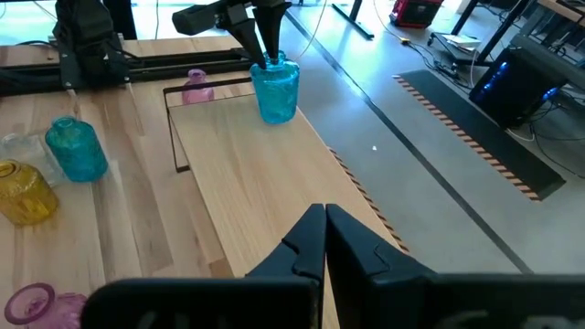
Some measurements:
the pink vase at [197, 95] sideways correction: Left 16.7 cm.
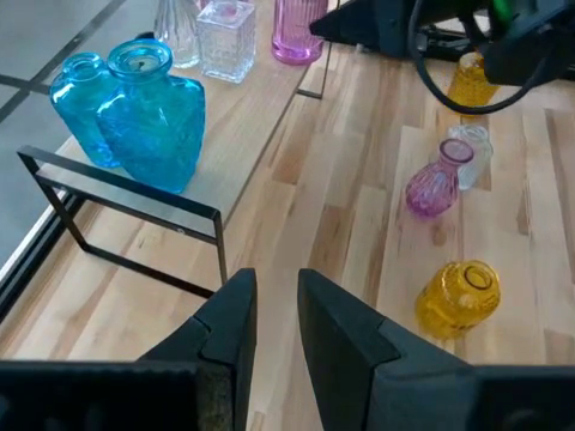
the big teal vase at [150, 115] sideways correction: Left 8.1 cm.
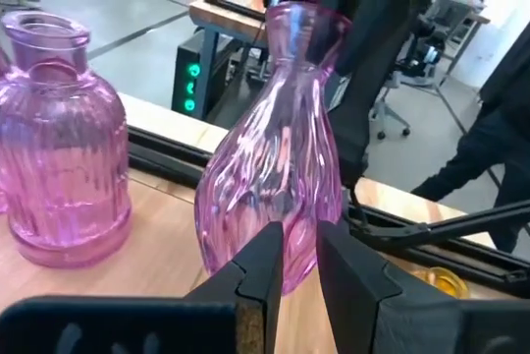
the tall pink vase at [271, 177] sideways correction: Left 1.1 cm.
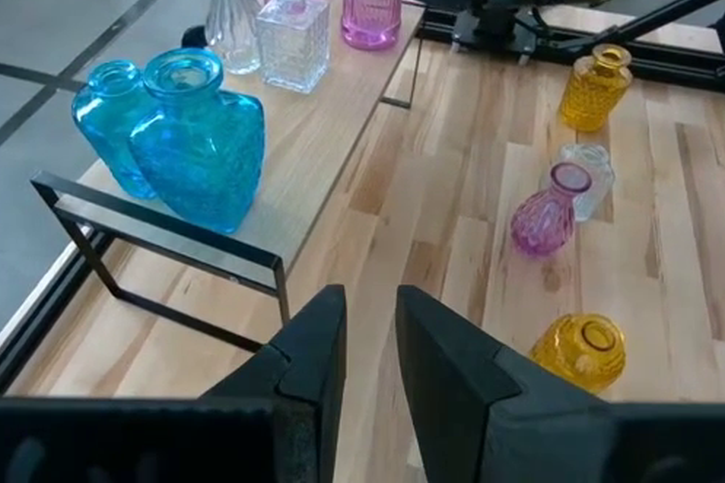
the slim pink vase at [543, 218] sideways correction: Right 20.0 cm.
